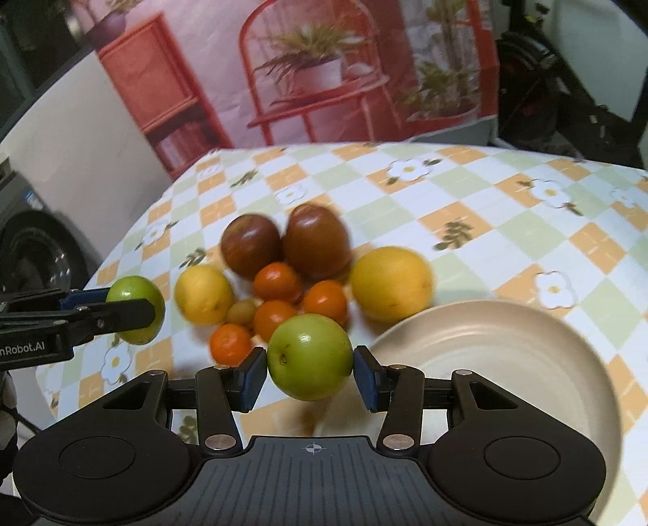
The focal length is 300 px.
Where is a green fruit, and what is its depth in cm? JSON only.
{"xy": [131, 287], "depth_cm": 18.1}
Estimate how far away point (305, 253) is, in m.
0.247
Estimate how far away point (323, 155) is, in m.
0.436
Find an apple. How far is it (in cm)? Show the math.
Position in the image: (309, 349)
Edges: (310, 313), (310, 400)
Apparent span = 400 − 313 = 87 px
Physical span ≈ 4.1 cm
Distance from the camera = focal length × physical span / apparent span = 300 × 4.1 / 87 = 14.1 cm
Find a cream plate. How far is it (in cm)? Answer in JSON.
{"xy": [511, 344], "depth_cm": 17.3}
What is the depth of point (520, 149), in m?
0.979
